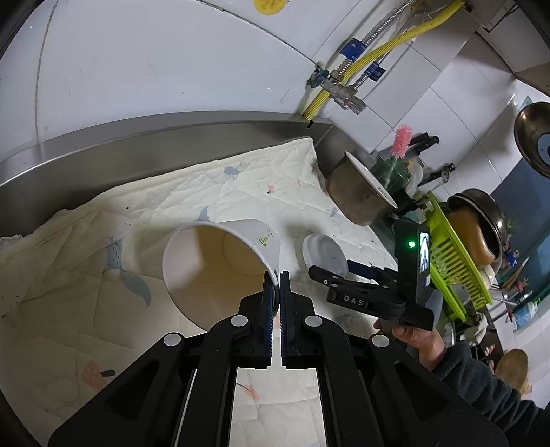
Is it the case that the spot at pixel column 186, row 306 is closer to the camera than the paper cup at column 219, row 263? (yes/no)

Yes.

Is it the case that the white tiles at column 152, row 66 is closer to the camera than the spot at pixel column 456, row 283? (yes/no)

Yes.

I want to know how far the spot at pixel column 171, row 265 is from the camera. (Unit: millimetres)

Approx. 129 mm.

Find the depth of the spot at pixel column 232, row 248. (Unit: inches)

Approx. 6.7 in.

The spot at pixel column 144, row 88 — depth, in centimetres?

Approx. 12.1 cm.

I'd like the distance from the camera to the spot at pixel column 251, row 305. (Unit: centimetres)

Approx. 9.5 cm.

